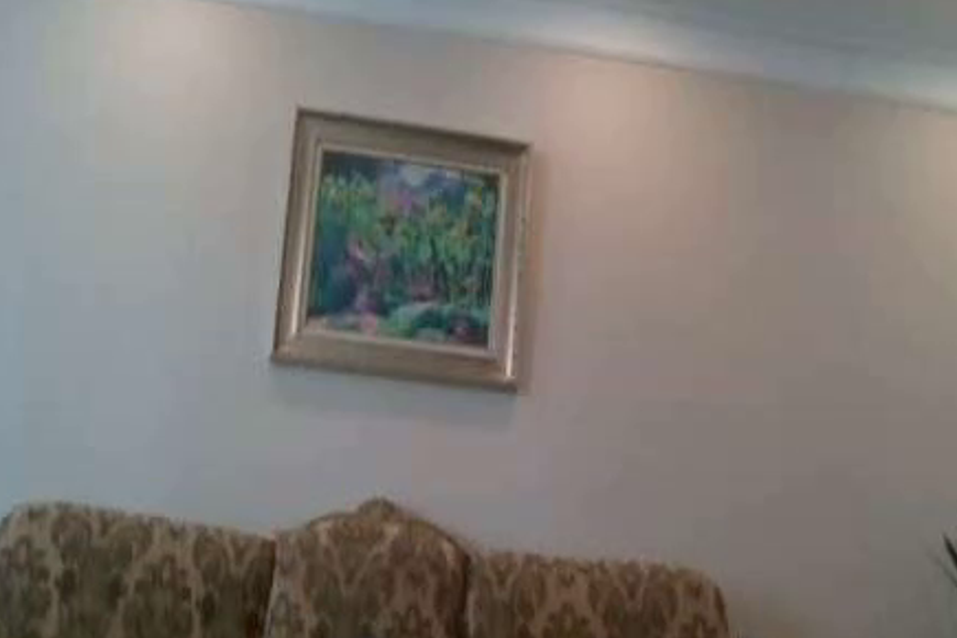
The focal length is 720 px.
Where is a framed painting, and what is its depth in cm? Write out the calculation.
Position in the image: (399, 249)
Endpoints: (284, 236), (531, 264)
Span in the image = sqrt((531 - 284)**2 + (264 - 236)**2) = 249 px
True span ~ 81.5 cm
Distance = focal length * true span / span in the image = 720 * 81.5 / 249 = 235.7 cm
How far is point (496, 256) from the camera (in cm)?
239.8
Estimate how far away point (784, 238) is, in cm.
251.8
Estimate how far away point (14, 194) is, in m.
2.292
